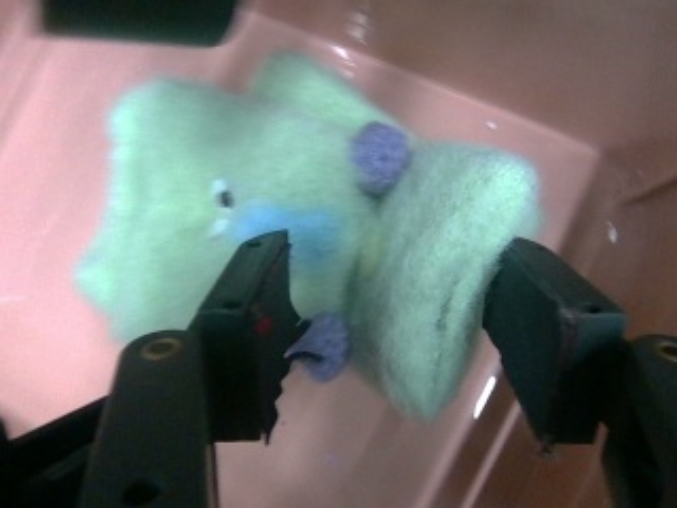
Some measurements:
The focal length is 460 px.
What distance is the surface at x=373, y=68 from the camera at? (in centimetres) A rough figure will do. 16 centimetres
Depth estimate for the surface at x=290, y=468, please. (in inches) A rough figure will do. 6 inches
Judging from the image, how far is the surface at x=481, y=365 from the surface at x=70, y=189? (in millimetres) 161 millimetres
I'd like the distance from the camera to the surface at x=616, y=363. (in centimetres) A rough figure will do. 7 centimetres
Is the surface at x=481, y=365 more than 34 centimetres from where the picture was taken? No
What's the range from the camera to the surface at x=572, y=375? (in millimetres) 69 millimetres
